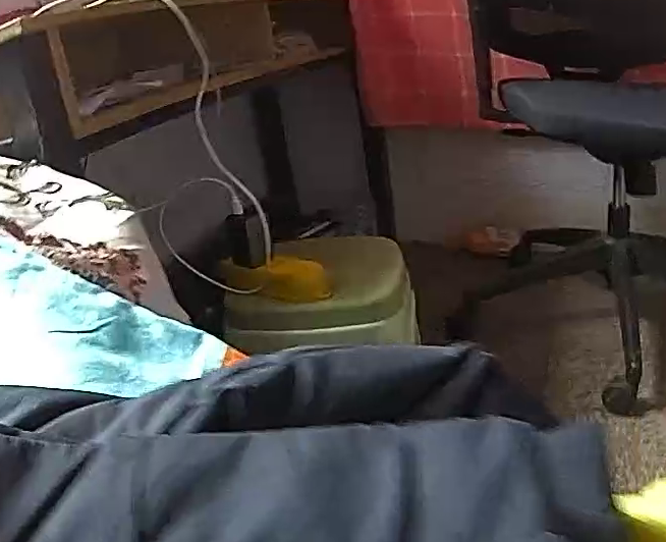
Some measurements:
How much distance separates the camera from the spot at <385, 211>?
1.735 m

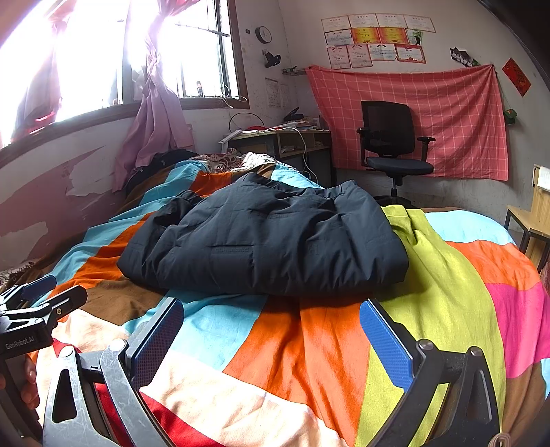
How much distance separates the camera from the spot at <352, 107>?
1.535 m

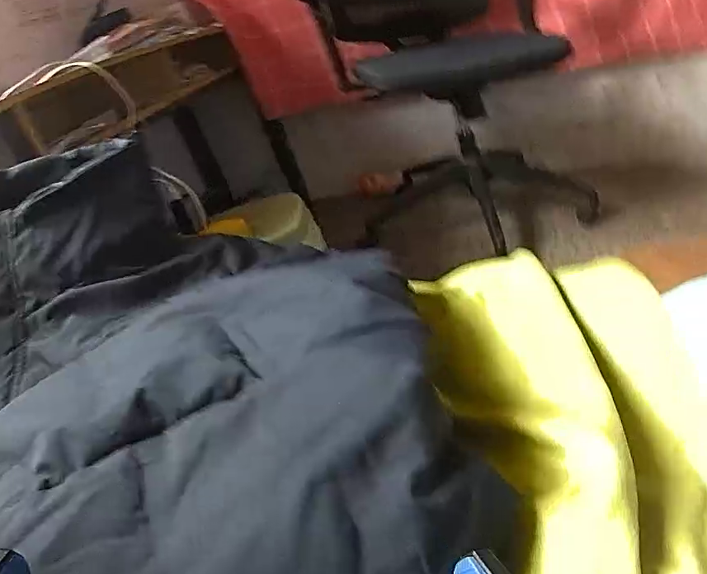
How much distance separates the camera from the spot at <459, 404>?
0.230 m

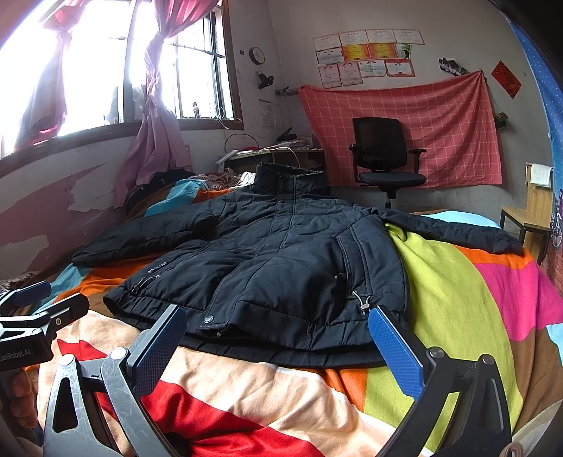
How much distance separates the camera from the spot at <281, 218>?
0.631 m

